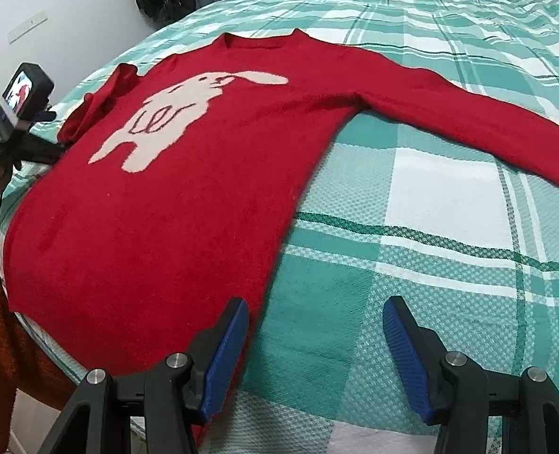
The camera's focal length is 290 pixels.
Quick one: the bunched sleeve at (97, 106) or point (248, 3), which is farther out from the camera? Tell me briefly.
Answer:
Point (248, 3) is further.
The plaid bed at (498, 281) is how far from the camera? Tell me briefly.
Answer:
Roughly 11.9 cm.
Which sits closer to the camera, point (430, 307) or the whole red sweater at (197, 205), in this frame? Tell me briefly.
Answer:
Going with point (430, 307).
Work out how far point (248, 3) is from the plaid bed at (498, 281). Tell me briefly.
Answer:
Around 115.3 cm, point to point.
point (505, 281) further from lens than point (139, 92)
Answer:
no
